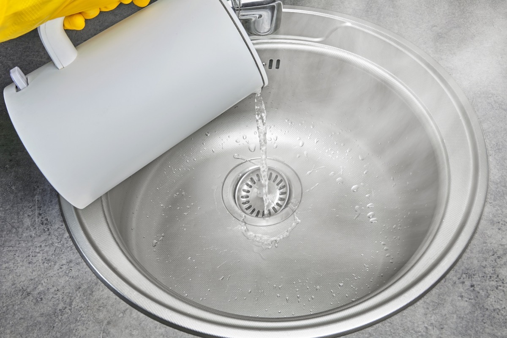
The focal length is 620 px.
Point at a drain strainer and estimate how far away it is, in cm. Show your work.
Location: (251, 192)
Endpoints: (222, 194), (301, 191)
Size in pixels = √((301 − 222)² + (194 − 191)²) = 79 px
Real size ≈ 11.2 cm
Distance from the camera = focal length × real size ÷ size in pixels = 620 × 11.2 ÷ 79 = 87.9 cm
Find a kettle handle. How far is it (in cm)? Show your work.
Location: (57, 42)
Endpoints: (47, 21), (67, 65)
Size in pixels = √((67 − 47)² + (65 − 21)²) = 48 px
Real size ≈ 5.0 cm
Distance from the camera = focal length × real size ÷ size in pixels = 620 × 5.0 ÷ 48 = 64.6 cm
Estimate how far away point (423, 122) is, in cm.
78.5
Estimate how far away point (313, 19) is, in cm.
86.0
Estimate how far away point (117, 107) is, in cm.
64.7
